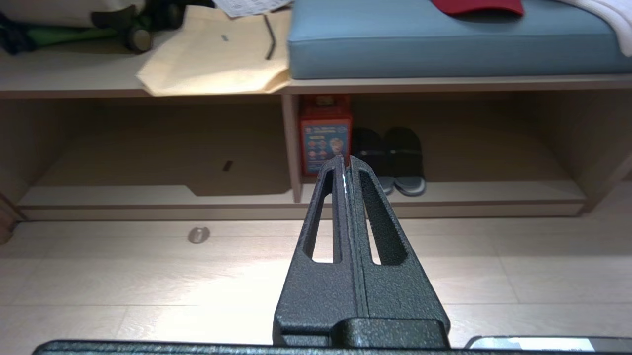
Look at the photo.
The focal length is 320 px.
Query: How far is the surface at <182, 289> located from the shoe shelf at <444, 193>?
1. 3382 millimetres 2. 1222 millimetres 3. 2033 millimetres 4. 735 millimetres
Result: 4
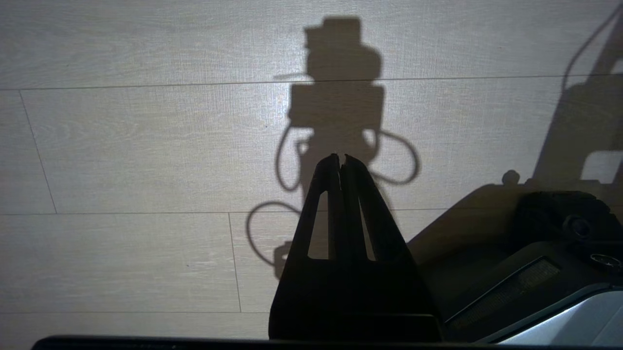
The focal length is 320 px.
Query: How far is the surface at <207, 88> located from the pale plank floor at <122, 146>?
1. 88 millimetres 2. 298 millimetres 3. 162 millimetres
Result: 3
